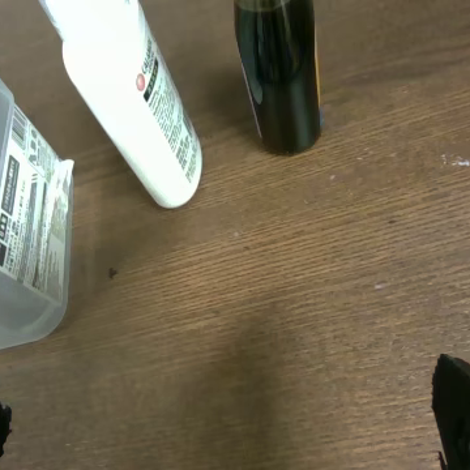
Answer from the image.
<question>Should the TCP slide left or right to align with the label sticker at (26, 252)?</question>
<answer>Left.</answer>
<question>Give me the depth of the label sticker at (26, 252).</question>
<answer>19.3 cm.</answer>
